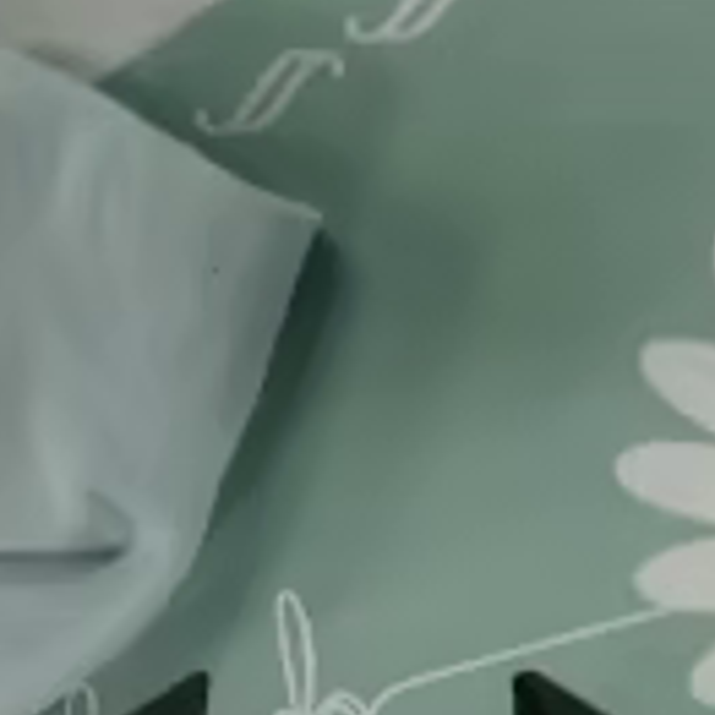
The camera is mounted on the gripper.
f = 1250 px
Identify the one closer to the camera: the spot at pixel [117, 57] or the spot at pixel [635, 62]. the spot at pixel [635, 62]
Tell me how far into the scene the spot at pixel [641, 674] sits, measured from the camera. Answer in cm. ~23.2 centimetres
Checking: how far is the spot at pixel [701, 483] from the spot at pixel [412, 237], in cm? ~6.9 centimetres
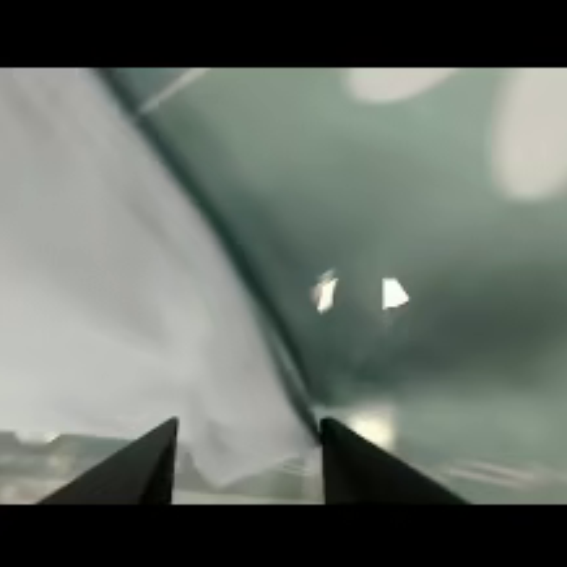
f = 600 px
Tell me how far into the scene the spot at pixel [417, 133] sits, measured from the camera. Answer in cm. ~11.9 centimetres
Checking: how far is the spot at pixel [417, 133] from the spot at pixel [321, 146], in cm? ~2.0 centimetres
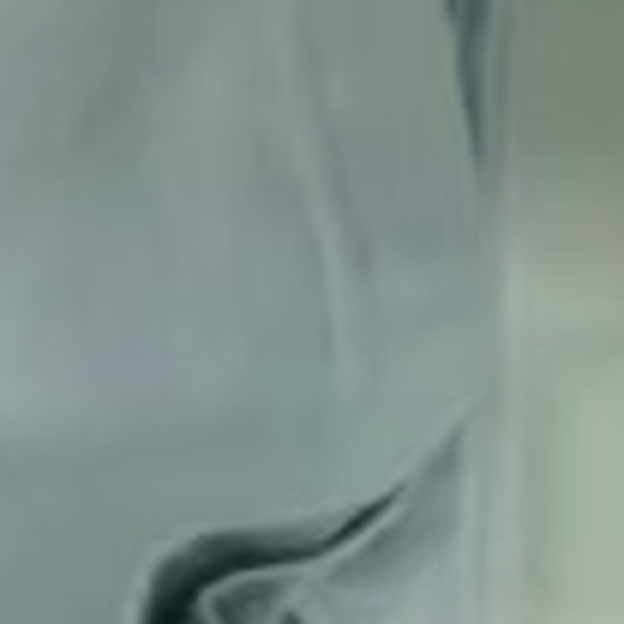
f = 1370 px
Tell me how far into the scene the spot at pixel [231, 195] sits, measured from the camera. Answer in cm. ~20.5 centimetres
Checking: how far is the spot at pixel [525, 81] from the spot at pixel [231, 195], in cm? ~4.6 centimetres
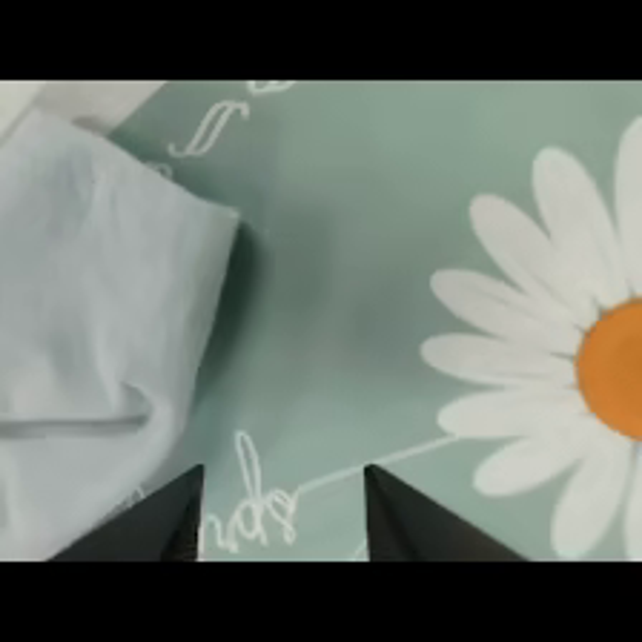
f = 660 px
Tell me how far into the scene the spot at pixel [517, 290] sits, measured from the camera. Answer in cm. ~17.9 centimetres
Checking: how far is the spot at pixel [55, 465] from the spot at pixel [537, 371], in cm? ~20.4 centimetres
